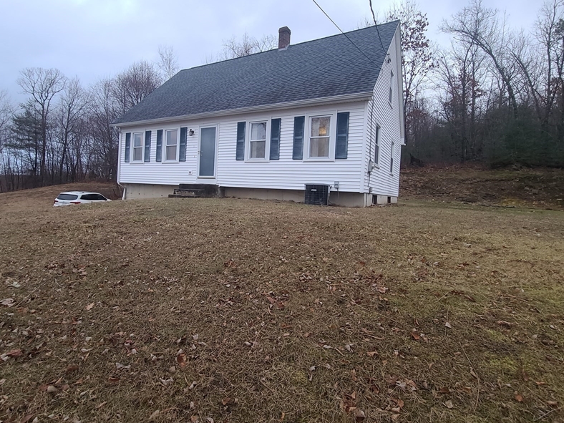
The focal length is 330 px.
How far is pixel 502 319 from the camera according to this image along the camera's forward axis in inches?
126

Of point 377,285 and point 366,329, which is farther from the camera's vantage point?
point 377,285

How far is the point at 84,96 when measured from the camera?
112 feet

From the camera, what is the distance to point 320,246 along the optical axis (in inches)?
207

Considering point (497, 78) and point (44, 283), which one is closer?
point (44, 283)

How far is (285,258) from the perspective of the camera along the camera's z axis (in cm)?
476

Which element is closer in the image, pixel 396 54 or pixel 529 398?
pixel 529 398

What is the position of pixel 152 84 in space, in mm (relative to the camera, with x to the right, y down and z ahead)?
(-13107, -12853, 32080)

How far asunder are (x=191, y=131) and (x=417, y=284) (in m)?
11.9

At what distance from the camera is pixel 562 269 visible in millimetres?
4503

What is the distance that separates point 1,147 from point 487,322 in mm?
42740

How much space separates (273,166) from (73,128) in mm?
32116

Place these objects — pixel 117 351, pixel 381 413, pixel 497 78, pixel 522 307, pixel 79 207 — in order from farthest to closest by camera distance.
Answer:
pixel 497 78 → pixel 79 207 → pixel 522 307 → pixel 117 351 → pixel 381 413

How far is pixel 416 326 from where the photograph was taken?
3.09 metres

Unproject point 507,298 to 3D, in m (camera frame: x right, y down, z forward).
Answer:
(2.35, 0.90, 3.59)

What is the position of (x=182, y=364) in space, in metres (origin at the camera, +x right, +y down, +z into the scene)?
(-0.82, 1.24, 2.68)

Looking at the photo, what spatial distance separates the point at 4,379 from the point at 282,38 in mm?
17271

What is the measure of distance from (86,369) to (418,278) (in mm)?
3560

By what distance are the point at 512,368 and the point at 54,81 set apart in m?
44.3

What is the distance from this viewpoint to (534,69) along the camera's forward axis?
23.4 meters

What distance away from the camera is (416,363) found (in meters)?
2.64

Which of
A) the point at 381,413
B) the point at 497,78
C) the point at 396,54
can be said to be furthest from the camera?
the point at 497,78

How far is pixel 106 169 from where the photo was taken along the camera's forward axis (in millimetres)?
31793
